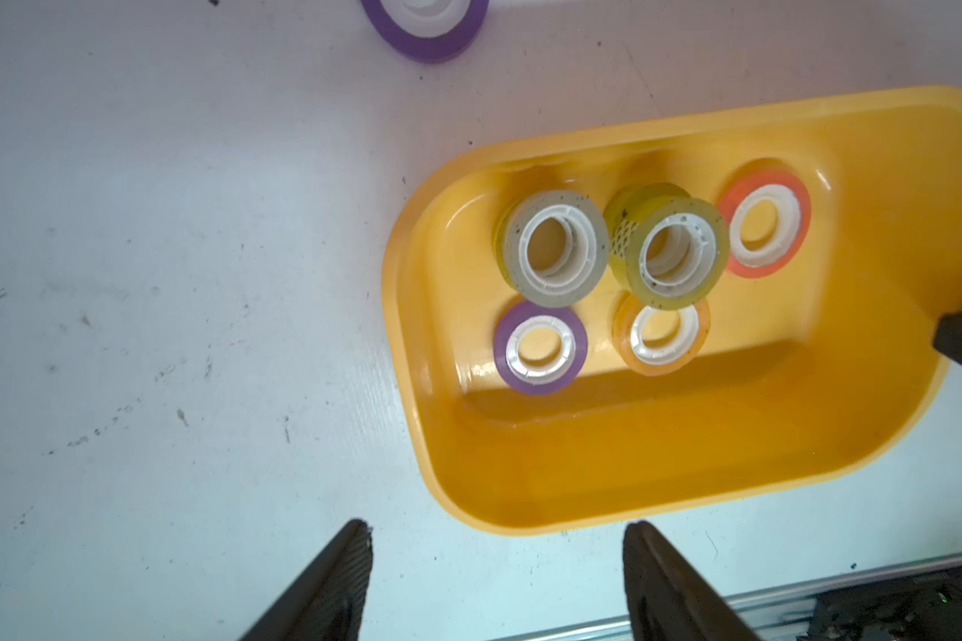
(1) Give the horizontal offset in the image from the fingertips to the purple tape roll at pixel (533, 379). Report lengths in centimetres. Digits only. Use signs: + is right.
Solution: 2.3
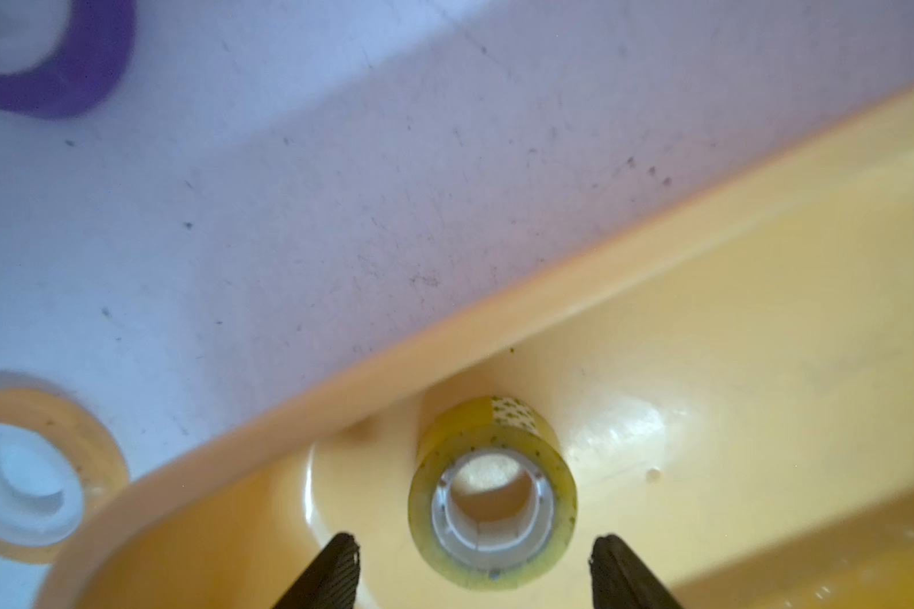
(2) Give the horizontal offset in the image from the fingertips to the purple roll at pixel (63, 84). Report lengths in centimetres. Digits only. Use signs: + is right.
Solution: -9.5
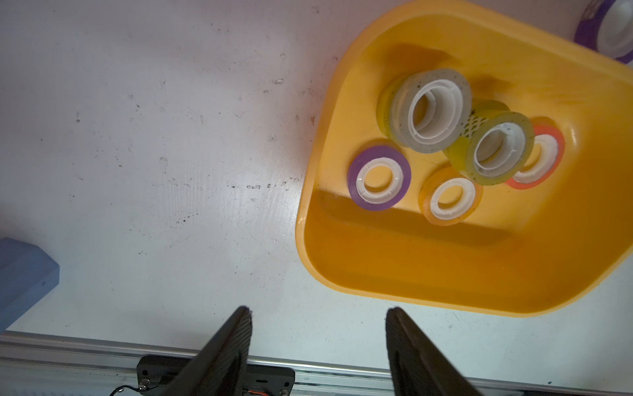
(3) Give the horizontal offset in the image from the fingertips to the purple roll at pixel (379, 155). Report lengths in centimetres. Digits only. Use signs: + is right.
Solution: 5.0
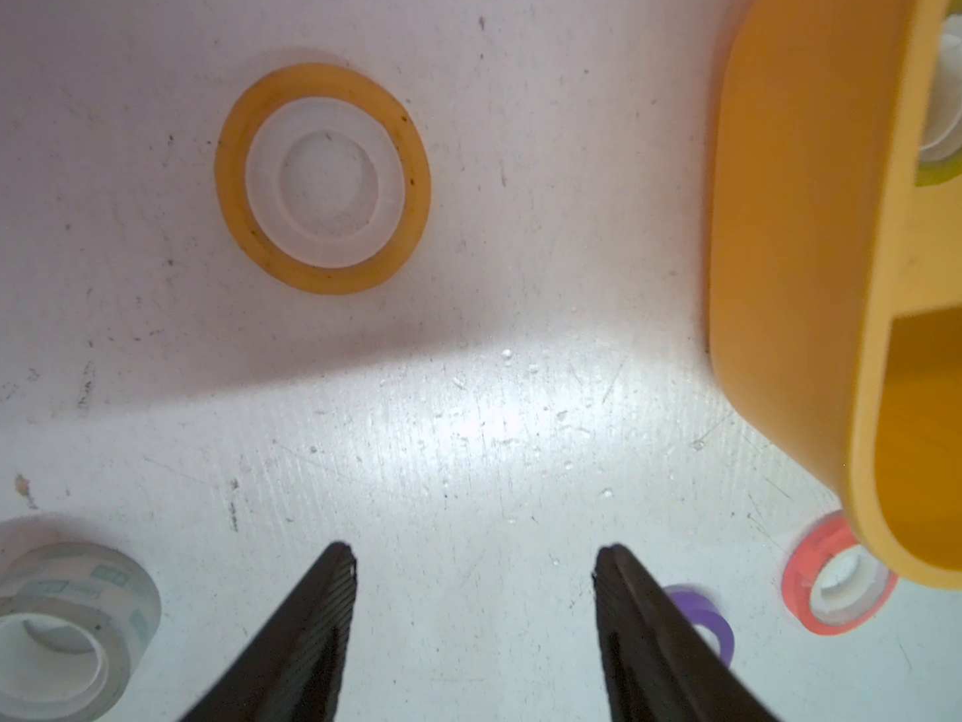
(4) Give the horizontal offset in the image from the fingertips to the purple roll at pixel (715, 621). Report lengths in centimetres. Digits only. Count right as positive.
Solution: 10.0
